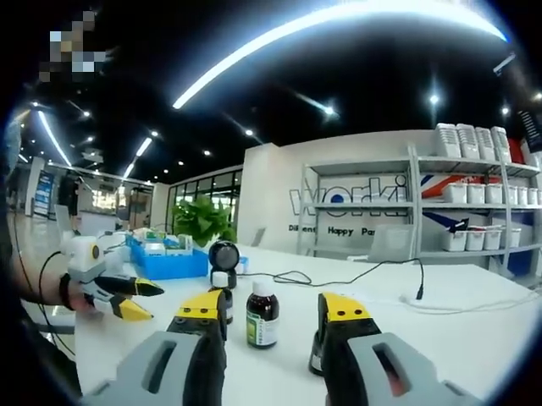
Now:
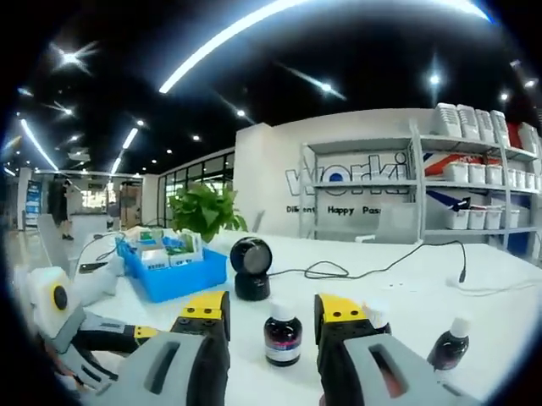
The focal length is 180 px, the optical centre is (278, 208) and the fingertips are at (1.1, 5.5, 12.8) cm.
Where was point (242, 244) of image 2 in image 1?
[218, 244]
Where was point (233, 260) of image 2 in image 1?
[210, 256]
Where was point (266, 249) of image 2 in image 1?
[235, 251]
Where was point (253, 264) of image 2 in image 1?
[224, 261]
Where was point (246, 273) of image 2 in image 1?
[218, 268]
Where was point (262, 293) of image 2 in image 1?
[228, 284]
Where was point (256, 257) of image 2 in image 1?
[226, 256]
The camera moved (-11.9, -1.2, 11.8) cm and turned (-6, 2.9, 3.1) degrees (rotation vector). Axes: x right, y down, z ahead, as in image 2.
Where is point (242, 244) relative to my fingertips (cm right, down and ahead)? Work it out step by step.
Same point in image 1: (218, 244)
Lens distortion: too large to triangulate
Estimated depth ~ 37.1 cm
Right of the camera = (x - centre x) * depth / focal length = (242 - 278) * 37.1 / 180 = -7.4 cm
Down from the camera = (y - centre y) * depth / focal length = (244 - 208) * 37.1 / 180 = 7.4 cm
Offset = (right, down, depth) - fingertips = (-7.4, 7.4, 37.1) - (1.1, 5.5, 12.8) = (-8.5, 1.9, 24.3) cm
Between the fingers? no
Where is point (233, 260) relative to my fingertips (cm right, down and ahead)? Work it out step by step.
Same point in image 1: (210, 256)
Lens distortion: too large to triangulate
Estimated depth ~ 36.4 cm
Right of the camera ~ -9.6 cm
Down from the camera ~ 11.0 cm
Offset = (right, down, depth) - fingertips = (-9.6, 11.0, 36.4) - (1.1, 5.5, 12.8) = (-10.7, 5.5, 23.6) cm
Between the fingers? no
